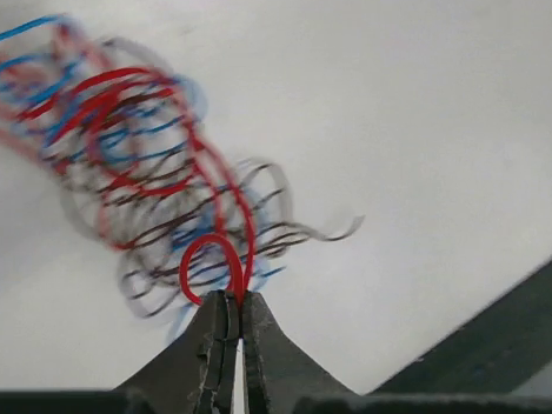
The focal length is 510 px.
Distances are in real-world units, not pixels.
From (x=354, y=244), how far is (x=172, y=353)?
0.264 meters

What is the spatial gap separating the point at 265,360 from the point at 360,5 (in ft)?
0.806

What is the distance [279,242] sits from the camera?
31.7 centimetres

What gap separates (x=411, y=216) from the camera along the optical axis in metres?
0.360

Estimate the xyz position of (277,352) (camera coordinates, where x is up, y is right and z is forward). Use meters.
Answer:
(-0.027, 0.000, 0.092)

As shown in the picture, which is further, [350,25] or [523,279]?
[523,279]

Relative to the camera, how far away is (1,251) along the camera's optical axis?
241 mm

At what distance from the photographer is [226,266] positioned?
30.4 centimetres

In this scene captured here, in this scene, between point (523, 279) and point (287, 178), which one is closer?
point (287, 178)

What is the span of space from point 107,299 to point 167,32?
0.145 metres

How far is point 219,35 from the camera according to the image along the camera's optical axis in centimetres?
25.7

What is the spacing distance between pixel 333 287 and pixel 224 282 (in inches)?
3.31

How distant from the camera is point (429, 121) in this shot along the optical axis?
0.337m

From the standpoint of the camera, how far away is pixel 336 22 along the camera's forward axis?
283 mm

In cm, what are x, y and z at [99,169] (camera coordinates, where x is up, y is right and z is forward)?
(1.8, -9.0, 25.1)

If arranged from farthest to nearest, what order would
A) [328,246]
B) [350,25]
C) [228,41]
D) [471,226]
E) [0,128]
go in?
1. [471,226]
2. [328,246]
3. [350,25]
4. [228,41]
5. [0,128]

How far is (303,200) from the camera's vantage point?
31.4 cm

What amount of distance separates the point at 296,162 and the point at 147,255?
0.333 ft

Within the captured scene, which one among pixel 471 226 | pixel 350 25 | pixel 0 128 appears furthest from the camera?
pixel 471 226

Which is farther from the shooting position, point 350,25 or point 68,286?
point 350,25

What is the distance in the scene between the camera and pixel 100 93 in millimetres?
240

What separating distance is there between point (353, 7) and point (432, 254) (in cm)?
19.0

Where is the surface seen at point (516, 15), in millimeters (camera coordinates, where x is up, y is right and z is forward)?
(121, 152, 339)
